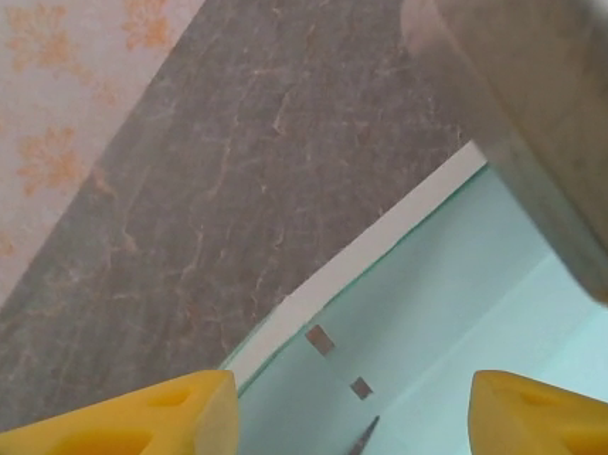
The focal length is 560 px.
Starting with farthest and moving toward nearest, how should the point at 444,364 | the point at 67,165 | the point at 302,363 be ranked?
the point at 67,165 → the point at 444,364 → the point at 302,363

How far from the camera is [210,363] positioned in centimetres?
35.1

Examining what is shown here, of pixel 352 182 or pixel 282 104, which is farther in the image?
pixel 282 104

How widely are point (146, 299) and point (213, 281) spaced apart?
2.04 inches

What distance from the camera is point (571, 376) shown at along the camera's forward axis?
0.252m

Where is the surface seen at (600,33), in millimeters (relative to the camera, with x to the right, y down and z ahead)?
(19, -13, 34)

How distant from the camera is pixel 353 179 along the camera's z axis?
0.366 meters

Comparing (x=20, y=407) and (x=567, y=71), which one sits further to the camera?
(x=20, y=407)

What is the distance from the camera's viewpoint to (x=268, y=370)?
0.156 metres

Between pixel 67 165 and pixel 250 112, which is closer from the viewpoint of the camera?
pixel 250 112

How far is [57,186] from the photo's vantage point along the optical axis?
456mm

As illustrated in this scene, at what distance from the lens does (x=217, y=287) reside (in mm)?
373

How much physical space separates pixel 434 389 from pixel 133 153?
1.083 ft

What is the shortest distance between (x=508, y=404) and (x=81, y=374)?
0.365 metres

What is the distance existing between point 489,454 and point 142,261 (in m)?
0.356

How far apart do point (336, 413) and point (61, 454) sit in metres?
0.137

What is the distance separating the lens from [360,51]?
1.353ft

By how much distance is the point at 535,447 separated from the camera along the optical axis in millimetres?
66

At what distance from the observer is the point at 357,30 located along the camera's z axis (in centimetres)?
42.4

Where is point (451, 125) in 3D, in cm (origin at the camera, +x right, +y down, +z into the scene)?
(9.6, -6.6, 35.3)

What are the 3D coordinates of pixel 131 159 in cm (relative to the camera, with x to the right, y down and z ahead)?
(-14.0, -5.6, 46.2)

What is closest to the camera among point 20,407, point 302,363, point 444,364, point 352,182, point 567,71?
point 567,71
